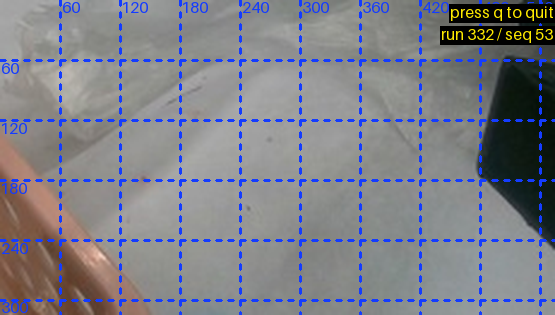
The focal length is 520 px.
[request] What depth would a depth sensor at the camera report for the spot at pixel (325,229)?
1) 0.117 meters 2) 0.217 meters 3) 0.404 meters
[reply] 2
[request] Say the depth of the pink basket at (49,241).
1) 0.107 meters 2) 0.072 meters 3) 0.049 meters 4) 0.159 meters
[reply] 1
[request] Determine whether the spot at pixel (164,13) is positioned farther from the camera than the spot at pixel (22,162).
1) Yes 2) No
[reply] 1
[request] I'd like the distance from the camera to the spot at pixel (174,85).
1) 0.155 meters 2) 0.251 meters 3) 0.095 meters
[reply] 2
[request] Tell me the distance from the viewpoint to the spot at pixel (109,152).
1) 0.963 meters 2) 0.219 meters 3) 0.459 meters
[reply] 2
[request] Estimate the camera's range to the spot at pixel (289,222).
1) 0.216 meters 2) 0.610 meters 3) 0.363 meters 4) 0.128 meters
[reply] 1
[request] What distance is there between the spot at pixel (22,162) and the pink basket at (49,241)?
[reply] 0.019 meters
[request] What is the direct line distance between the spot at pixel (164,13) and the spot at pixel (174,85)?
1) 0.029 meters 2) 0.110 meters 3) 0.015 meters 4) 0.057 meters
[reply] 4
